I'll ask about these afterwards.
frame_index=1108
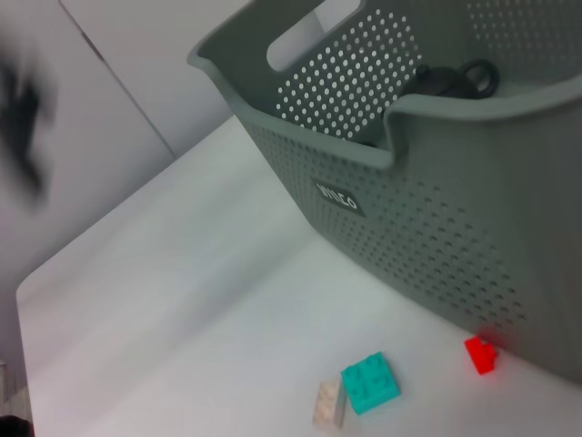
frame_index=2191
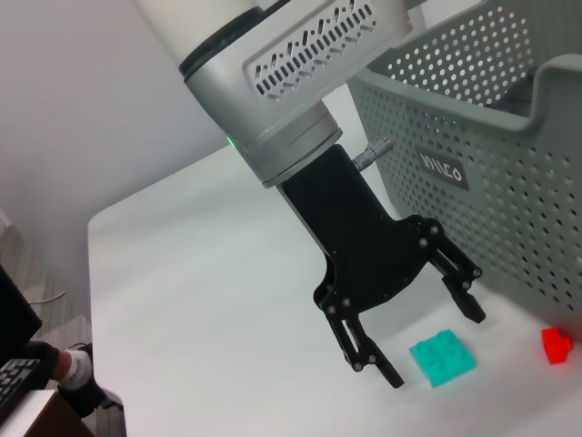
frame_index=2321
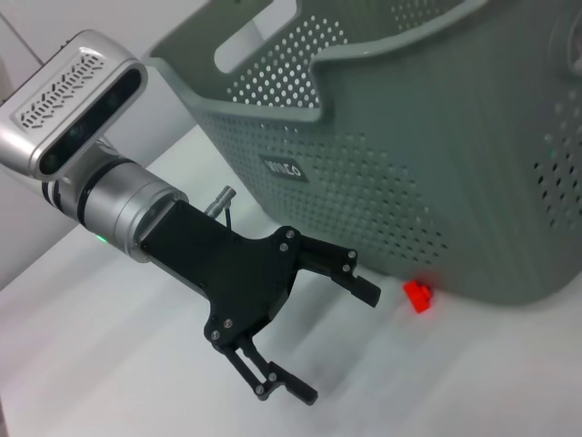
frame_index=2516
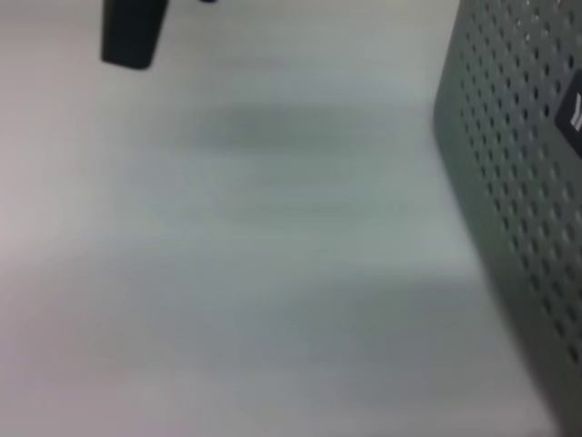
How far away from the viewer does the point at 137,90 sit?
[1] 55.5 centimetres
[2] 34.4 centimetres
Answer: 2
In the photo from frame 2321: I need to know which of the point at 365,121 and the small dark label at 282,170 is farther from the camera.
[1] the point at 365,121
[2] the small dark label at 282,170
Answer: 2
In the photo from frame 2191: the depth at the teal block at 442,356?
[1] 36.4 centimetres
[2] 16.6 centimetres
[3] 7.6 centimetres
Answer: 1
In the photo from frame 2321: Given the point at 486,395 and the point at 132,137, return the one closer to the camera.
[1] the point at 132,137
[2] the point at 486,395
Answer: 2
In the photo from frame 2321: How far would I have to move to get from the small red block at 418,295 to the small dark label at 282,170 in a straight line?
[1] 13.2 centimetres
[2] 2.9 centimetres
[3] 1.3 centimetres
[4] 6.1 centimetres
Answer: 1
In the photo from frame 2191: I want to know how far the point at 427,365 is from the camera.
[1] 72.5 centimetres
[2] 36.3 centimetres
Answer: 2
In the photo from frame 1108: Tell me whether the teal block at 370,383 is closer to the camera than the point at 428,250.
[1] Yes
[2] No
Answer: 2
